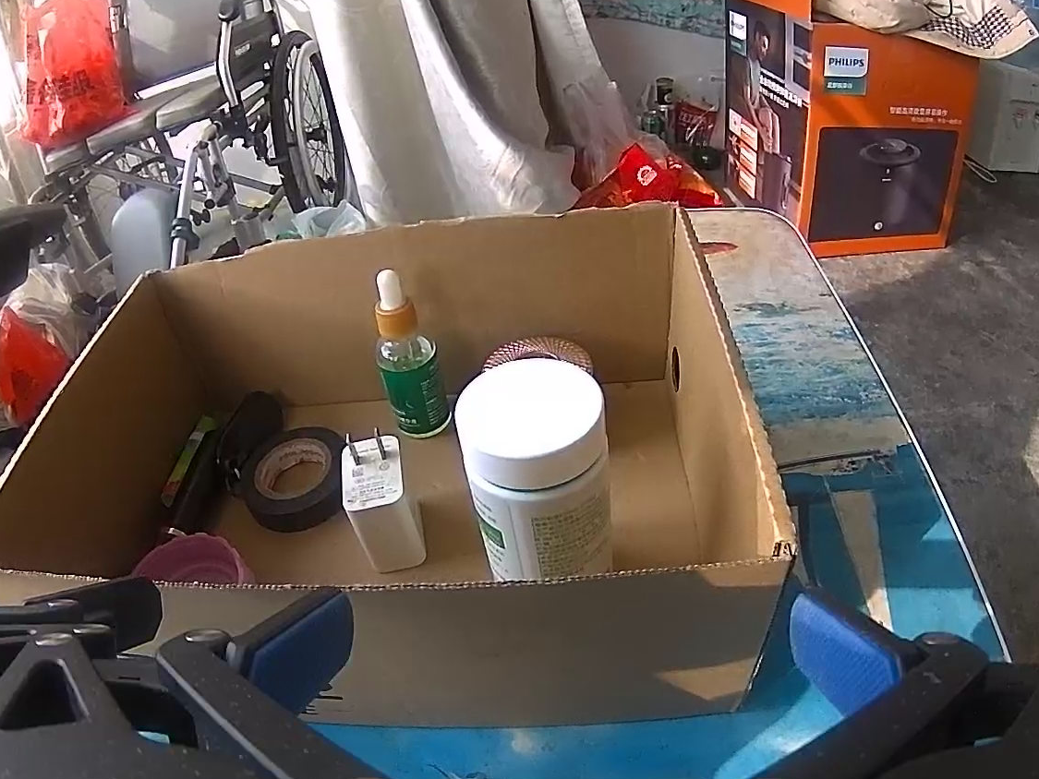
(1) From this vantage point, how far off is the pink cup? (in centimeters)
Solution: roughly 31.4 cm
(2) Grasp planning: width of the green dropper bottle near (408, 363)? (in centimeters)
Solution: roughly 3.4 cm
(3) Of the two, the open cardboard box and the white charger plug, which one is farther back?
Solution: the white charger plug
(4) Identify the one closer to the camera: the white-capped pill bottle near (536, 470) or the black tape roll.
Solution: the white-capped pill bottle
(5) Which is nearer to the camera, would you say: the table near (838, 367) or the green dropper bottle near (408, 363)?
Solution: the green dropper bottle
